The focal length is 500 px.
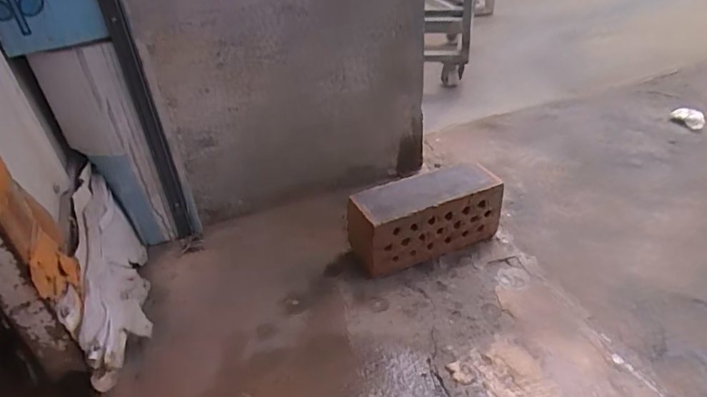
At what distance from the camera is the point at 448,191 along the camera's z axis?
0.738 m

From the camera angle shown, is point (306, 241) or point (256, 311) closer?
point (256, 311)

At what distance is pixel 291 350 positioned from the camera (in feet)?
2.139

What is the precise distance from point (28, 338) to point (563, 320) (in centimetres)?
61.8

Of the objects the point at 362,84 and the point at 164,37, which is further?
the point at 362,84

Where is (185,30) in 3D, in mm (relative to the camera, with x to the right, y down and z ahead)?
(-234, -234, 701)

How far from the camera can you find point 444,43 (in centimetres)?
181.4

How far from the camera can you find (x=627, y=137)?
3.685 ft

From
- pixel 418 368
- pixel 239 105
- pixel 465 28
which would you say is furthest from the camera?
pixel 465 28

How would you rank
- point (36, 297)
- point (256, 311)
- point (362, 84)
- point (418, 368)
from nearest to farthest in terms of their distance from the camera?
point (36, 297) → point (418, 368) → point (256, 311) → point (362, 84)

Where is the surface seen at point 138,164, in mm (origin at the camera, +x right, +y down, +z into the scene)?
(-323, -51, 755)

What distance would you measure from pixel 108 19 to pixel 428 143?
2.090ft

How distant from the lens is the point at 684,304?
0.701 m

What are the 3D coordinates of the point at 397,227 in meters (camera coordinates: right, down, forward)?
(0.062, 0.041, 0.708)

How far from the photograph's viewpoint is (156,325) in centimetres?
70.0

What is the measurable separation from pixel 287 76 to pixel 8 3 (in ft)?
1.193

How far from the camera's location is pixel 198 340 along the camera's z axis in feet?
2.203

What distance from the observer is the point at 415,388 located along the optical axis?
59.5cm

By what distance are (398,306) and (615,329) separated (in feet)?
0.929

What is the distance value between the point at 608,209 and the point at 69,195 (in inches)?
33.97

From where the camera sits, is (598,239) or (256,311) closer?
(256,311)

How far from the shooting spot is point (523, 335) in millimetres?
654

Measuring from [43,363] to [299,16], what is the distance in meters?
0.553
